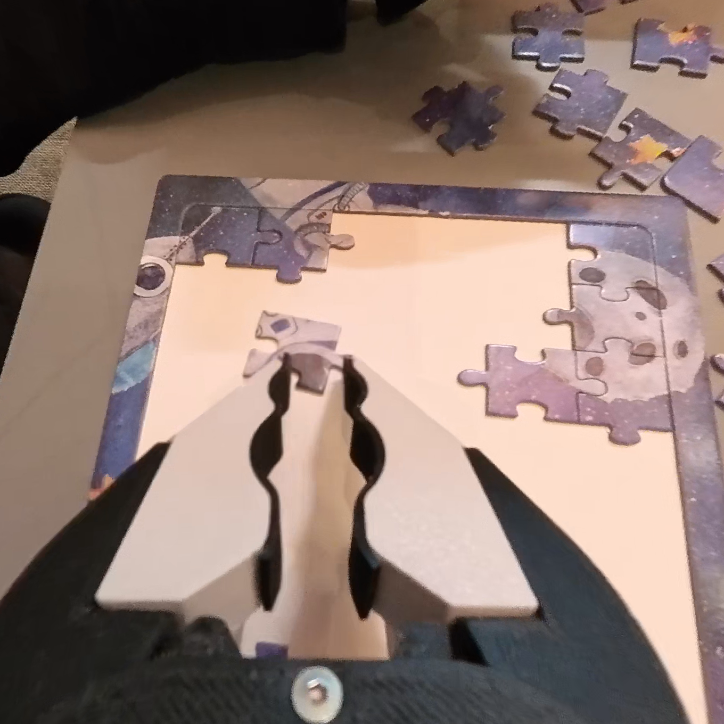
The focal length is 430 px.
Question: What depth would a depth sensor at the camera report for pixel (246, 220)? (Unit: inches)
Answer: ~7.2 in

Question: Could you tell me how far apart pixel (547, 36) and pixel (246, 220) really are? (Unit: inches)
Answer: ~6.5 in

Question: Between pixel (692, 64) and pixel (445, 232), which is at greater depth?
Answer: pixel (692, 64)

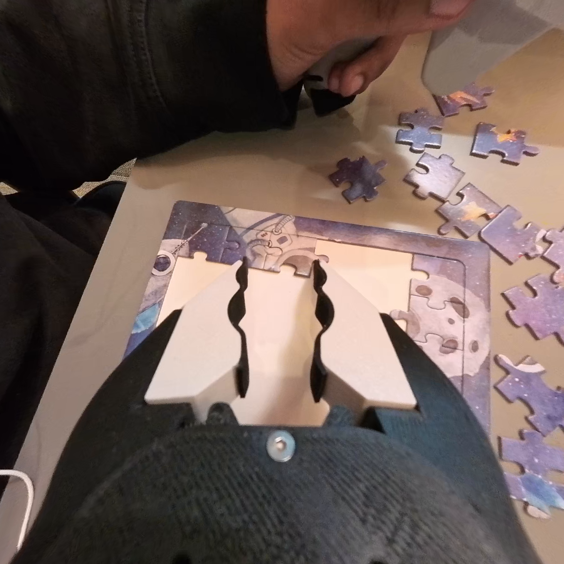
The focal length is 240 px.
Question: What depth would a depth sensor at the camera report for pixel (265, 283)? (Unit: inches)
Answer: ~6.1 in

Question: Could you tell me how far apart pixel (499, 253) and pixel (180, 404) really are? (Unit: inches)
Answer: ~7.5 in

Question: Between pixel (350, 403) and pixel (295, 193), which is at greater depth?
Answer: pixel (295, 193)

